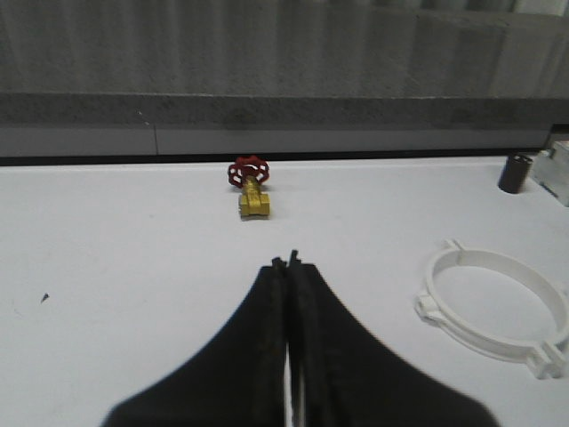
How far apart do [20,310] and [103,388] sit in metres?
0.115

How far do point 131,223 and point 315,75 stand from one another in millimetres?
343

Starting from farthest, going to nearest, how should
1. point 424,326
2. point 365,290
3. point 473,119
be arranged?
point 473,119 > point 365,290 > point 424,326

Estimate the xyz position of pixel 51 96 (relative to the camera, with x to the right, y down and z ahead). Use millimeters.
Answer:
(-275, -114, 516)

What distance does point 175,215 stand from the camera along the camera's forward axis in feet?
1.633

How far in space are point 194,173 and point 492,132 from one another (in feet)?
1.452

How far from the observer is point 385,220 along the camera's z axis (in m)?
0.518

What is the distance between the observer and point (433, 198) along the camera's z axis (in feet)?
1.846

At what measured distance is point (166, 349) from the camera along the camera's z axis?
1.143 feet

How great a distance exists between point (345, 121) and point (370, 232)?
0.177 m

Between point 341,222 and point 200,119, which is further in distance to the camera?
point 200,119

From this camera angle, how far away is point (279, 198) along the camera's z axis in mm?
540

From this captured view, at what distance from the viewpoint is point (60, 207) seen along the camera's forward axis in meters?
0.495

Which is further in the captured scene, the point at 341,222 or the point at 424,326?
the point at 341,222

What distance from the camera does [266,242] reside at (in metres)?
0.469

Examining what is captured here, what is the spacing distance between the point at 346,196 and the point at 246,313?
0.469 m

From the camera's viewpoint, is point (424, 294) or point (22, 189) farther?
point (22, 189)

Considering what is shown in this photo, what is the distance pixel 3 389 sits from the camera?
311mm

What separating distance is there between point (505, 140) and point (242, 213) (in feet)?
1.426

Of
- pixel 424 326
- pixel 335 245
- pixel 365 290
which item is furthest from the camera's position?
pixel 335 245

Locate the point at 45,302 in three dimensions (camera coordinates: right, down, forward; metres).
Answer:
(-0.207, 0.094, 0.380)

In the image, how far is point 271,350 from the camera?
0.258 ft

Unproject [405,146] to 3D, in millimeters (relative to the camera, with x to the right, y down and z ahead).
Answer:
(179, -70, 646)
